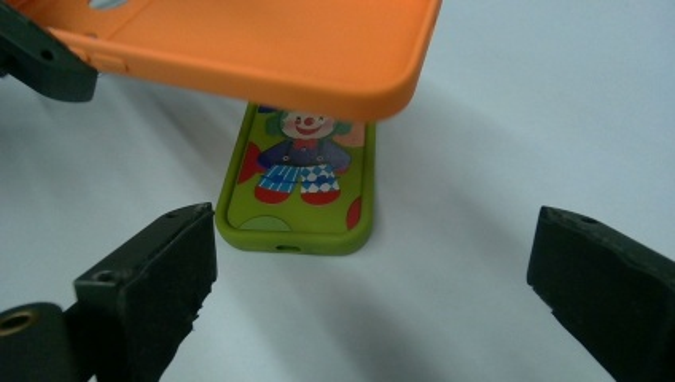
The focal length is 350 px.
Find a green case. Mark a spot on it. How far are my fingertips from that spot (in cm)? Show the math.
Where the fingertips would meet: at (364, 211), depth: about 11.2 cm
Green case: at (293, 209), depth: about 16.4 cm
Ahead = object depth - fingertip depth = 16.4 - 11.2 = 5.2 cm
Right of the fingertips: about -2.9 cm
Down from the fingertips: about 0.2 cm
Distance = sqrt(ahead^2 + right^2 + down^2) = sqrt(5.2^2 + (-2.9)^2 + 0.2^2) = 6.0 cm
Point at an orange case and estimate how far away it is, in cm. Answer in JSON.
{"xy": [319, 56], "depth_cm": 11.3}
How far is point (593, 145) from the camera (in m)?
0.178
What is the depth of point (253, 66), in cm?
11.2
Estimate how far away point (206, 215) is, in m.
0.075
